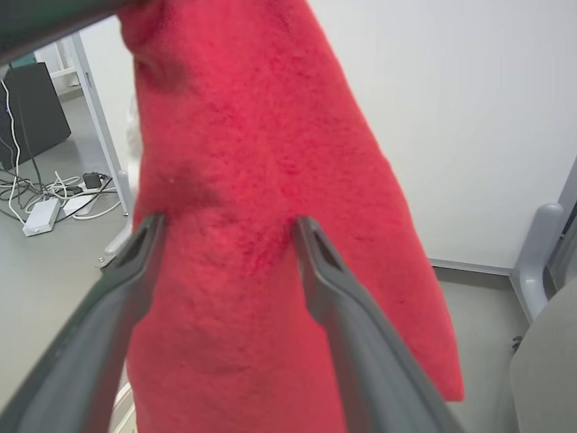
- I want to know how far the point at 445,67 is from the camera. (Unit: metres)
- 0.563 m from the camera.
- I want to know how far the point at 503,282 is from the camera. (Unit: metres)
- 0.823 m from the camera.
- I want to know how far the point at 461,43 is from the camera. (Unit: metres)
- 0.540 m from the camera.
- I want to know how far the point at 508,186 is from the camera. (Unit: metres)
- 0.653 m from the camera.
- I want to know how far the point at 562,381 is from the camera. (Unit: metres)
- 0.384 m from the camera.
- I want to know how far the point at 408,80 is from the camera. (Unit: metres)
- 0.584 m from the camera.
